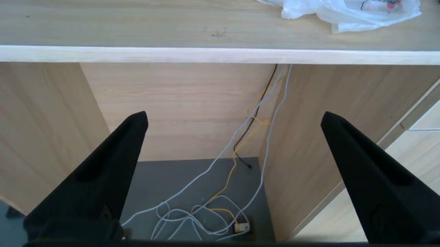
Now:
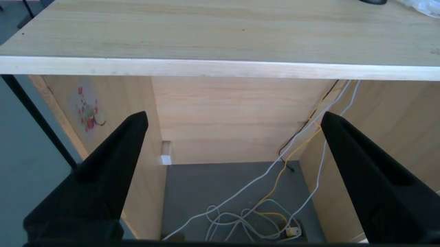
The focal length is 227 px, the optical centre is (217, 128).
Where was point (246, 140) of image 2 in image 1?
[197, 136]
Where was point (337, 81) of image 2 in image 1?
[273, 73]
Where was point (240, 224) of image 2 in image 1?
[189, 220]
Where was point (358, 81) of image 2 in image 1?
[289, 75]
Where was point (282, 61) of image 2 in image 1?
[31, 46]
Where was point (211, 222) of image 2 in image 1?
[159, 218]
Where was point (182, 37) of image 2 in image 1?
out of view
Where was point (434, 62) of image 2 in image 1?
[209, 45]
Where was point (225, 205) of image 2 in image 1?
[176, 201]
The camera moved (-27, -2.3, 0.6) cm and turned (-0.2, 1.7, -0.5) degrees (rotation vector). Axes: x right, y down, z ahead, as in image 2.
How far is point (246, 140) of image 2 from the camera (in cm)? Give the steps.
Match in image 1: (197, 136)
Lens distortion: small
With the camera's turn undone = (197, 136) rotated by (0.2, -1.7, 0.5) degrees = (190, 135)
Disparity in x = 190 - 246 = -56 px
Pixels from centre = 190 - 217 = -27 px
Depth = (focal length · move right - pixels from centre · move ahead) / disparity = (227 · (-27) - (-27) · 0.6) / (-56) = (-6129 - (-16.2)) / (-56) = -6112.8 / (-56) = 109.2 cm
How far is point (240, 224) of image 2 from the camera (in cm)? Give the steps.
Match in image 1: (189, 220)
Lens distortion: small
With the camera's turn undone = (189, 220) rotated by (0.2, -1.7, 0.5) degrees = (181, 219)
Disparity in x = 181 - 240 = -59 px
Pixels from centre = 181 - 217 = -36 px
Depth = (focal length · move right - pixels from centre · move ahead) / disparity = (227 · (-27) - (-36) · 0.6) / (-59) = (-6129 - (-21.6)) / (-59) = -6107.4 / (-59) = 103.5 cm
